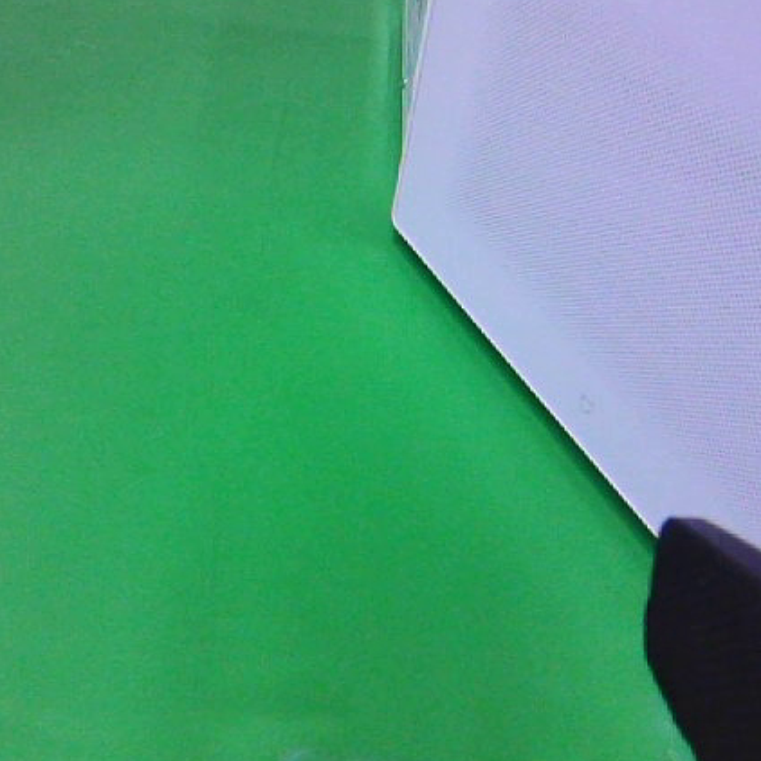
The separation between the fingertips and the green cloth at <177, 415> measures 14 inches.
